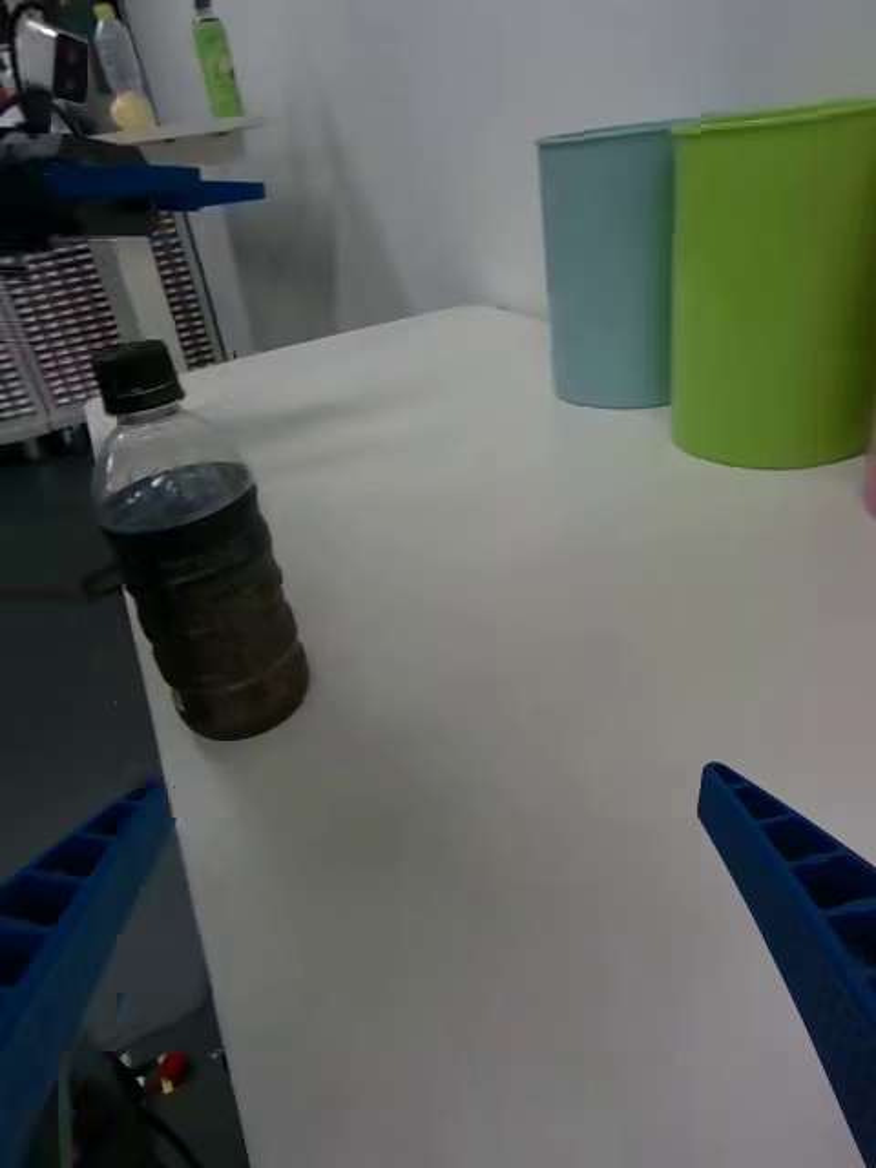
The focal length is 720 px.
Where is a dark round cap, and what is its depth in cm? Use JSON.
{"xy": [134, 376], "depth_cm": 27.4}
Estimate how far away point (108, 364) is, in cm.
27.2
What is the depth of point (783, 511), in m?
0.461
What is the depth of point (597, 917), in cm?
24.8
